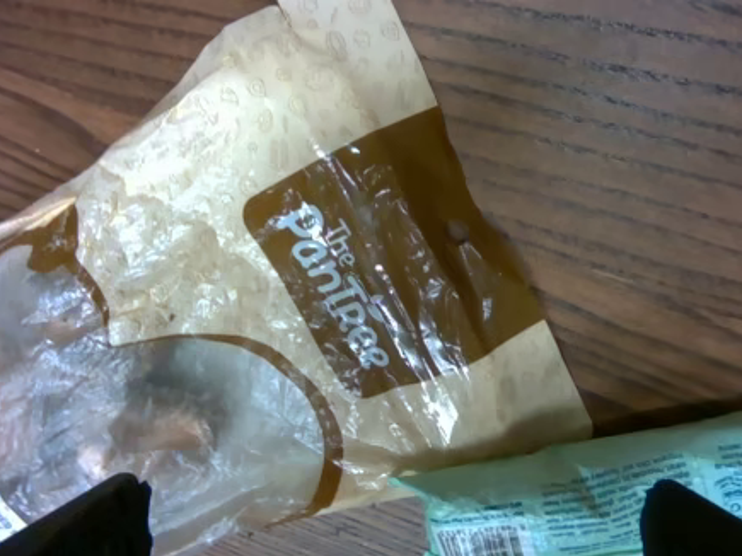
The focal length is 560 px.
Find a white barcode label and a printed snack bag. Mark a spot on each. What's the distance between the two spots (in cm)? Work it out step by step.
White barcode label: pixel (476, 546), depth: about 16.1 cm
Printed snack bag: pixel (241, 326), depth: about 16.3 cm
Difference in the image plane: about 9.4 cm
Depth difference = 16.3 - 16.1 = 0.2 cm
Total distance = sqrt(difference in the image plane^2 + depth difference^2) = sqrt(9.4^2 + 0.2^2) = 9.4 cm
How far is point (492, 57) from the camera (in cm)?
15.0
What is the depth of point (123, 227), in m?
0.153
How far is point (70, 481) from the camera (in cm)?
16.4
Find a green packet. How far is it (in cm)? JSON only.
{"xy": [534, 553], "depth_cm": 15.7}
